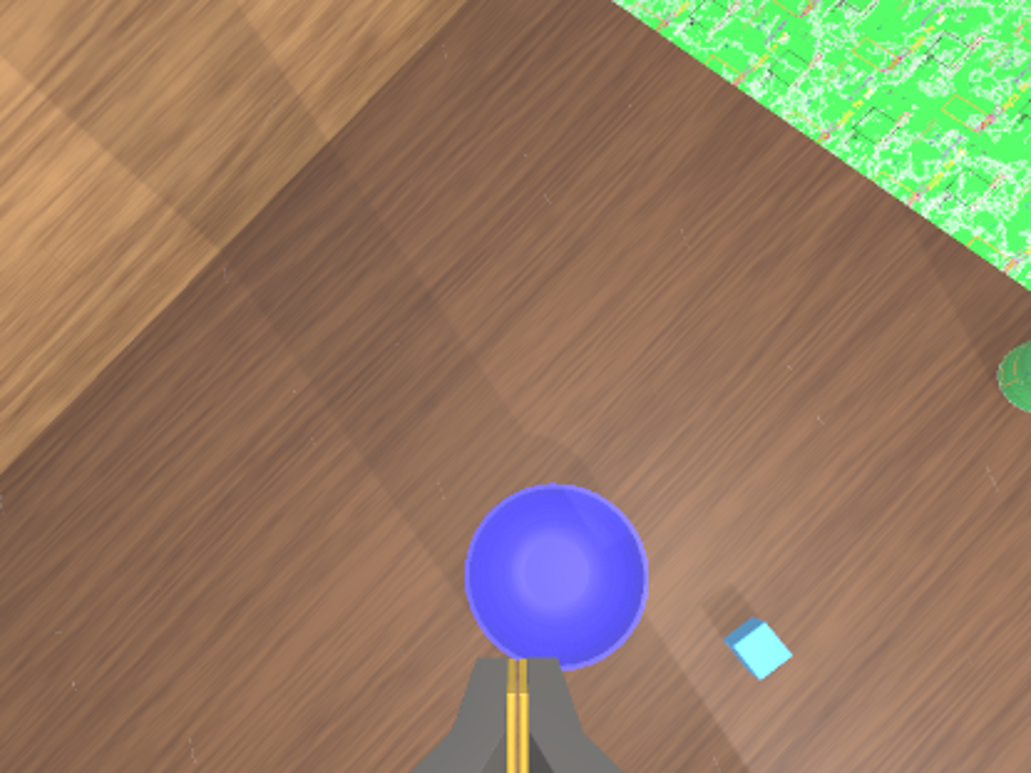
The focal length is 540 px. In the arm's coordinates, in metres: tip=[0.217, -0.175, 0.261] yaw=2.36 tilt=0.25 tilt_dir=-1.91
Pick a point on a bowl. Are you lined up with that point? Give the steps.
Bowl: at (557, 575)
Spot straight below the gripper: (560, 590)
Error right in the picture ≈ -0.003 m
Error up in the picture ≈ 0.011 m
Picture right, in the arm's axes = (cos(yaw), sin(yaw)) = (cos(2.36), sin(2.36)) = (-0.710, 0.704)
Picture up, in the arm's axes = (-sin(yaw), cos(yaw)) = (-0.704, -0.710)
Move = error right · picture right + error up · picture up = -0.003 · (-0.710, 0.704) + 0.011 · (-0.704, -0.710) = (-0.006, -0.010) m
Target = tip + move = (0.217, -0.175) + (-0.006, -0.010) = (0.211, -0.185) m
Length of the move = √((-0.006)² + (-0.010)²) = 0.012 m
Lined up (within 0.02 m)? 0.012 < 0.02, so yes
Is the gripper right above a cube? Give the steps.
Cube: at (756, 647)
Spot straight below the gripper: (560, 590)
Error right in the picture ≈ 0.133 m
Error up in the picture ≈ -0.034 m
Picture right, in the arm's axes = (cos(yaw), sin(yaw)) = (cos(2.36), sin(2.36)) = (-0.710, 0.704)
Picture up, in the arm's axes = (-sin(yaw), cos(yaw)) = (-0.704, -0.710)
Move = error right · picture right + error up · picture up = 0.133 · (-0.710, 0.704) + (-0.034) · (-0.704, -0.710) = (-0.070, 0.118) m
Target = tip + move = (0.217, -0.175) + (-0.070, 0.118) = (0.147, -0.057) m
Length of the move = √((-0.070)² + 0.118²) = 0.137 m
Lined up (within 0.02 m)? 0.137 ≥ 0.02, so no
